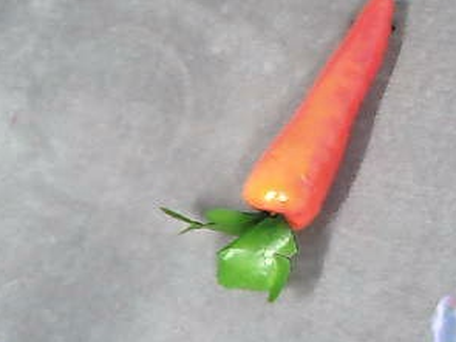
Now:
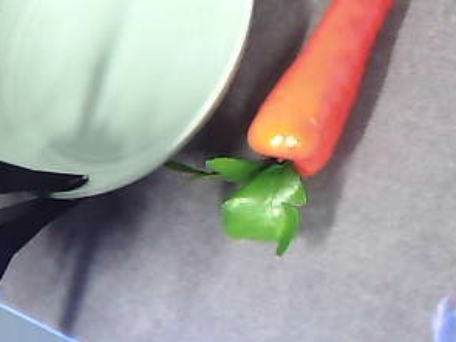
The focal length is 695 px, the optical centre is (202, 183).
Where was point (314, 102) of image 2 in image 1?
[304, 162]
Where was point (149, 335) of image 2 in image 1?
out of view
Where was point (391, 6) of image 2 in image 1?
[373, 81]
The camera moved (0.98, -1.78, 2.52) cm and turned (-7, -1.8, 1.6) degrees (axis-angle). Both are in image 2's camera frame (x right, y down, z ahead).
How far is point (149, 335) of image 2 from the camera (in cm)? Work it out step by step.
In image 1: out of view, so can't triangulate
Depth by eye ≈ 37.2 cm
